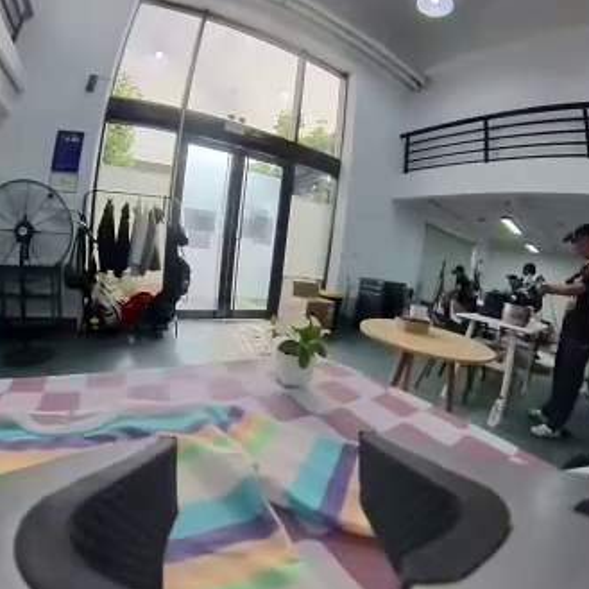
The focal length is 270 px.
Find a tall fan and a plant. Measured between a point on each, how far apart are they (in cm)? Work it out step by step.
Tall fan: pixel (29, 239), depth ≈ 165.2 cm
Plant: pixel (303, 339), depth ≈ 48.7 cm
Offset in the image plane ≈ 202.3 cm
Depth offset = 165.2 - 48.7 = 116.5 cm
Distance = sqrt(offset in the image plane^2 + depth offset^2) = sqrt(202.3^2 + 116.5^2) = 233.4 cm
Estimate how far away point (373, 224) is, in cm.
447.8
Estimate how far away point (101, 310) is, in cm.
249.8
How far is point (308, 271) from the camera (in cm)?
438.4
